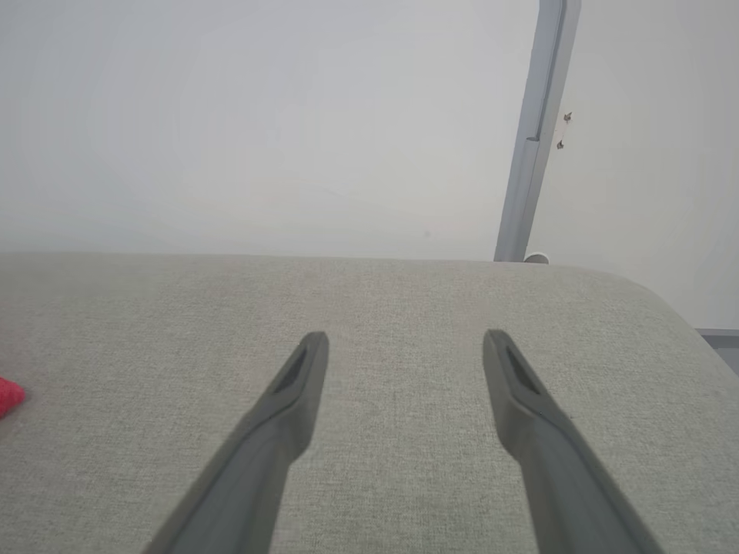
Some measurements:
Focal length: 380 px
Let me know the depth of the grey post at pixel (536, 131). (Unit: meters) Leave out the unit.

0.491

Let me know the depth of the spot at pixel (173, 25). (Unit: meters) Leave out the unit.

0.434

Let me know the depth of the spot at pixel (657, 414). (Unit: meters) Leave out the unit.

0.240

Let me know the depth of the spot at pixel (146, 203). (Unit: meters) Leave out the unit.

0.561

